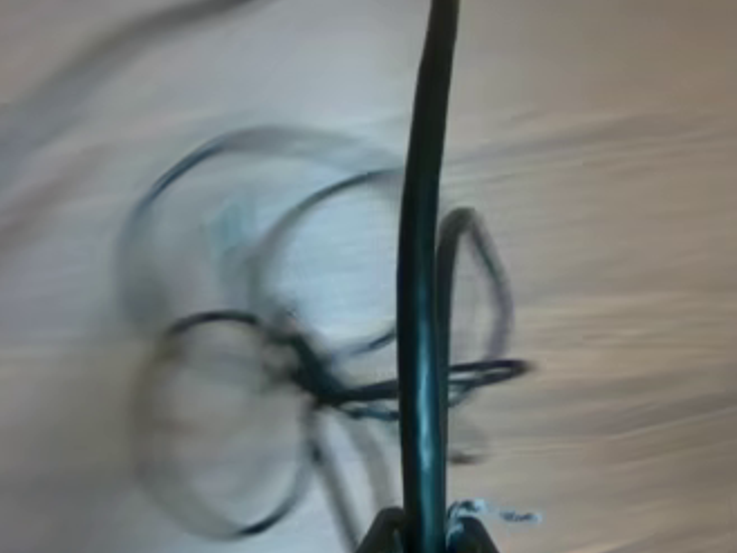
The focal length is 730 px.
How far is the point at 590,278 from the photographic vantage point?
469 mm

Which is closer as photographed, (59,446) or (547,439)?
(59,446)

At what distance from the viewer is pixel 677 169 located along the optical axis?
1.588 ft

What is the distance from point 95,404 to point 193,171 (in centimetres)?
13.9

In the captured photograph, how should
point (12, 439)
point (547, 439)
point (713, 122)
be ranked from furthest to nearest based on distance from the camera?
point (713, 122)
point (547, 439)
point (12, 439)

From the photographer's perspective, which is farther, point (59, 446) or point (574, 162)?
point (574, 162)

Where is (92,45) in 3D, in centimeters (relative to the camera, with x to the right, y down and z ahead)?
(-14.9, -12.6, 41.6)

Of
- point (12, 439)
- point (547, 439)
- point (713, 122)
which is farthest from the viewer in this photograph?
point (713, 122)

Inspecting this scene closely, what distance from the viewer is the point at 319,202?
436mm

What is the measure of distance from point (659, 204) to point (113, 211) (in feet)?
1.13

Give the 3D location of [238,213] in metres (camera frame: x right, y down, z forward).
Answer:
(-0.073, -0.036, 0.428)

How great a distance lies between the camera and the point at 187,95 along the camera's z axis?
0.42m

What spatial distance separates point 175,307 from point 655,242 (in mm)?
310

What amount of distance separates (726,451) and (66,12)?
49.9 cm

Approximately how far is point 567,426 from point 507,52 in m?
0.24

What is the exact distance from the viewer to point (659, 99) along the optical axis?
48.2cm

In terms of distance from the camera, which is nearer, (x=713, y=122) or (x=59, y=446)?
(x=59, y=446)

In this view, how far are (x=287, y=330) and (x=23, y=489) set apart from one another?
0.16 metres

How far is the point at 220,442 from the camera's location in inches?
16.63

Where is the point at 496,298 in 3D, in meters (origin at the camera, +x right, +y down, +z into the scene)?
(0.082, 0.014, 0.456)

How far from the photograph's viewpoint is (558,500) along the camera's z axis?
18.16 inches

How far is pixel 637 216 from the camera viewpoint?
18.78 inches

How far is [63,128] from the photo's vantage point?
1.353 feet
